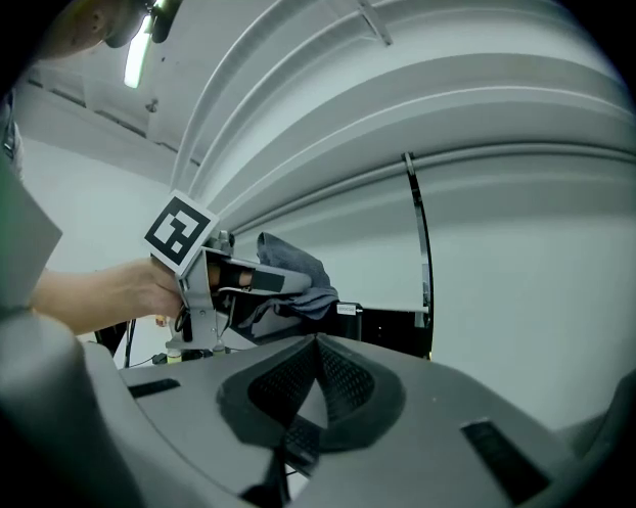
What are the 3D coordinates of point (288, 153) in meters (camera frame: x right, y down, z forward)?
(-0.168, -0.579, 0.800)

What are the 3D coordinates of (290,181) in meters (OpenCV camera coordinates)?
(-0.145, -0.389, 0.781)

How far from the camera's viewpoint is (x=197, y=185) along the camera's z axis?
3.558 feet

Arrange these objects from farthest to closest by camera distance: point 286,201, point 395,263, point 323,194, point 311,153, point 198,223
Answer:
point 286,201
point 323,194
point 311,153
point 395,263
point 198,223

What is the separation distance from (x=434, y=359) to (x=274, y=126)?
123.0 cm

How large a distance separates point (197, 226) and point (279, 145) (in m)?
0.87

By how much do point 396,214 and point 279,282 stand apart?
0.56 meters

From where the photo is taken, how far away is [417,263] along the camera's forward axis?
1.569 ft

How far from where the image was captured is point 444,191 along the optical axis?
0.46 meters

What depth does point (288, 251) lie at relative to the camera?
216 mm

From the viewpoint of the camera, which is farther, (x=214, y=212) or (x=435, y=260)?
(x=214, y=212)

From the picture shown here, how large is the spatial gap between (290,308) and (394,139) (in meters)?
0.66

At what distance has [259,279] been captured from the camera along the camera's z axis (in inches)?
6.02

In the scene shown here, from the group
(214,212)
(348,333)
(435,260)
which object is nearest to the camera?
(348,333)

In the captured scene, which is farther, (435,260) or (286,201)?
(286,201)

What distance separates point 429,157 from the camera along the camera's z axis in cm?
47.8

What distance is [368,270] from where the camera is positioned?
58.5cm

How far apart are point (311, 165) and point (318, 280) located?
63.9 cm

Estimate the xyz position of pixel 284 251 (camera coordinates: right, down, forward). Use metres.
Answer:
(-0.046, -0.003, 0.213)

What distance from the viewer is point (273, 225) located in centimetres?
107.1

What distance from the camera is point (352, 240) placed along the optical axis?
2.165 feet

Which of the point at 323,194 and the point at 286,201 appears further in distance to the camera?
the point at 286,201

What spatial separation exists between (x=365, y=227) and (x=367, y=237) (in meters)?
0.05
